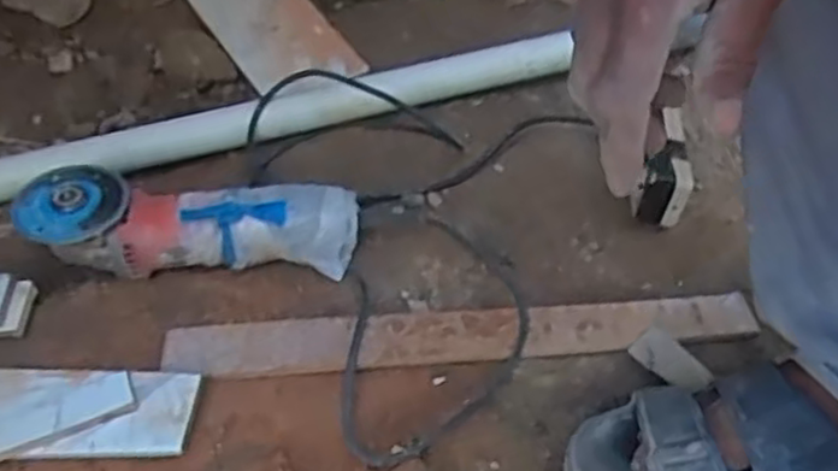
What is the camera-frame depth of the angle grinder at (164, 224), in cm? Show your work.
Edges: (10, 213), (357, 242)
Actual span across the line of sight ≈ 30.9 cm
Span in pixels = √((357 − 10)² + (242 − 213)²) = 348 px
Focal length ≈ 820 px
Depth = focal length × actual span ÷ span in pixels = 820 × 30.9 ÷ 348 = 72.8 cm
